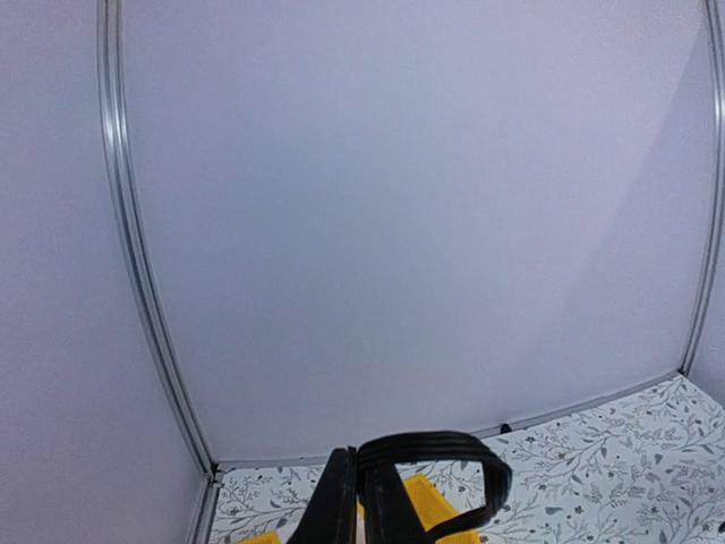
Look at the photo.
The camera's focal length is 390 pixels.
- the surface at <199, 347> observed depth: 62 centimeters
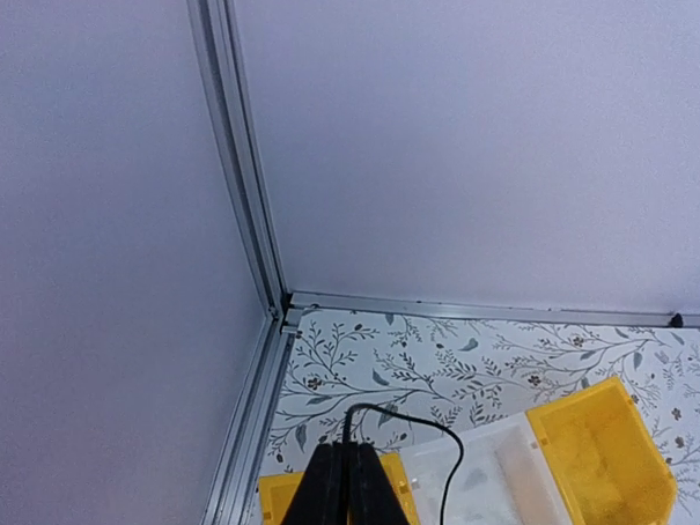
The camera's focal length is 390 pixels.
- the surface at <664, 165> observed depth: 33 centimeters
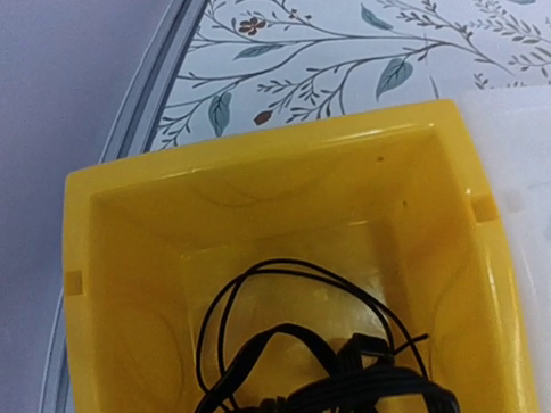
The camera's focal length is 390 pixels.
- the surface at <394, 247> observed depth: 16 centimeters
